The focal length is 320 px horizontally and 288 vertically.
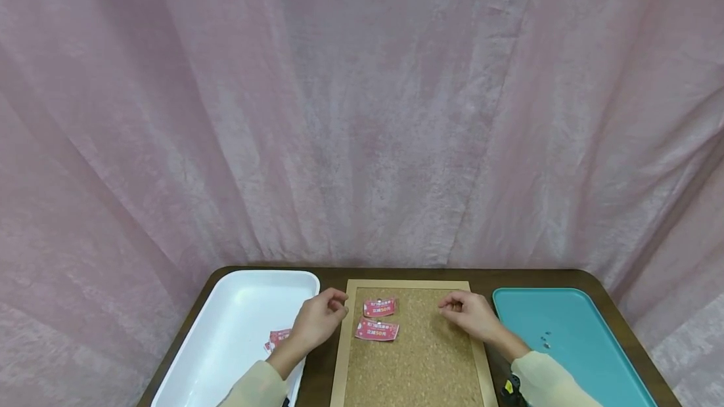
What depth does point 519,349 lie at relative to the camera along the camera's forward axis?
20.88 inches

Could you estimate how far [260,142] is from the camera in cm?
59.7

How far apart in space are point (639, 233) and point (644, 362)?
0.919ft

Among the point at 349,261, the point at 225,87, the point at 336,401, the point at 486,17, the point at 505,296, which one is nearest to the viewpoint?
the point at 486,17

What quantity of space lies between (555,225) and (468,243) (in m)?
0.192

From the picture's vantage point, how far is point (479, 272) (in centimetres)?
86.2

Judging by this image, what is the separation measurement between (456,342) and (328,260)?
1.250 feet

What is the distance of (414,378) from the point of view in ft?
2.020

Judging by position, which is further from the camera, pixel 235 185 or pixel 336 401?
pixel 235 185

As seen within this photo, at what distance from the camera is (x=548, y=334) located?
67.6cm

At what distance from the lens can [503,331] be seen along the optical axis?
1.830 feet

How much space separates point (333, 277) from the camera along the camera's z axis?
0.917 metres

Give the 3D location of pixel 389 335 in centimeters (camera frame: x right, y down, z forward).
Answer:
(6.0, 31.3, 68.3)

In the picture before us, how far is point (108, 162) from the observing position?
54.4cm

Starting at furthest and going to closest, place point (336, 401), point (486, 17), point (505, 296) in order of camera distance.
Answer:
point (505, 296) > point (336, 401) > point (486, 17)

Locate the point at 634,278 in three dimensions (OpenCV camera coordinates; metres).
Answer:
(0.636, 0.193, 0.728)

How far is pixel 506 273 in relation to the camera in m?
0.846

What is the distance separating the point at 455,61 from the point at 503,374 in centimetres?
62.8

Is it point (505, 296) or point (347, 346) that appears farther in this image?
point (505, 296)

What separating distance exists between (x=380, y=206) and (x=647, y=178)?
1.637ft

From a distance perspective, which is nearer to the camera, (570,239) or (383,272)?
(570,239)

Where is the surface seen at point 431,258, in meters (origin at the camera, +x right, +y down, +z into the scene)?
(0.181, 0.158, 0.820)

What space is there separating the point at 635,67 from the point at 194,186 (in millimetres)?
797
